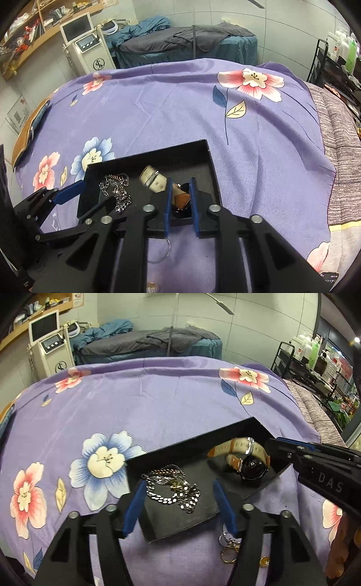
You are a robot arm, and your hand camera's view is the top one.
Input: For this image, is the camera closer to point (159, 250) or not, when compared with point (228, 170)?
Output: yes
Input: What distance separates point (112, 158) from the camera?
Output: ~24.5 centimeters
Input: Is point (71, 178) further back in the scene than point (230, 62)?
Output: no
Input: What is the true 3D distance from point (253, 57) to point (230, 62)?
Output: ~68.9 centimeters
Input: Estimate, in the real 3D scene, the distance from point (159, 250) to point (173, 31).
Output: ~154.2 centimeters
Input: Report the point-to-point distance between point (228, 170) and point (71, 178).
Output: ~31.7 centimeters
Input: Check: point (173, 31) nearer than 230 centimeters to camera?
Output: yes
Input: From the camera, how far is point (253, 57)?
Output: ~74.0 centimeters
